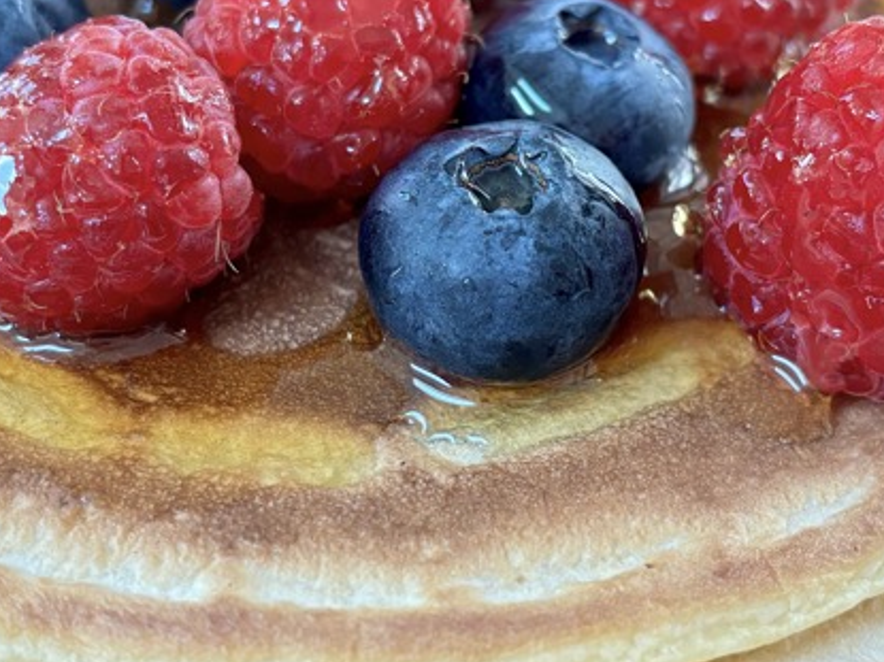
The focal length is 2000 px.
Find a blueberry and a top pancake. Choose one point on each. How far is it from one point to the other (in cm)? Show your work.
Blueberry: pixel (501, 250), depth ≈ 12.0 cm
Top pancake: pixel (273, 369), depth ≈ 13.1 cm
Gap across the image ≈ 1.7 cm
Depth gap = 13.1 - 12.0 = 1.1 cm
Straight-line distance = sqrt(gap across the image^2 + depth gap^2) = sqrt(1.7^2 + 1.1^2) = 2.0 cm
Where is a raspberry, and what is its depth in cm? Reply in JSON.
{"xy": [874, 211], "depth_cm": 12.3}
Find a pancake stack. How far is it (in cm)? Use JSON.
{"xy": [324, 511], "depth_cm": 12.3}
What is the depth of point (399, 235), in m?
0.123
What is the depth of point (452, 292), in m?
0.122
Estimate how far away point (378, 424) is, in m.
0.128
